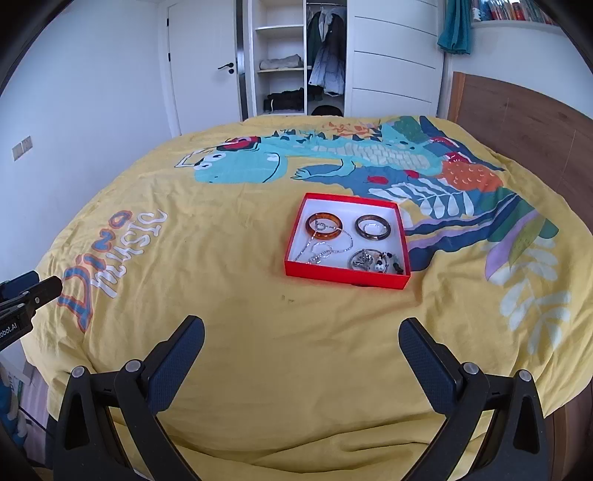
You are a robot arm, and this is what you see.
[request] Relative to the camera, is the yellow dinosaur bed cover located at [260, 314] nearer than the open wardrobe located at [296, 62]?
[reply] yes
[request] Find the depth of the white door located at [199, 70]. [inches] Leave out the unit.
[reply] 59.1
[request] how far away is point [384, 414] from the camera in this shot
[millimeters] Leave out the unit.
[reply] 213
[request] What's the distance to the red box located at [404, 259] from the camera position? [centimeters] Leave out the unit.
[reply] 36.8
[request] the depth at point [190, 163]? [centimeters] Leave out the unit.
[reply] 75.4
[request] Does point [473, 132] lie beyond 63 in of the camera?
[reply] no
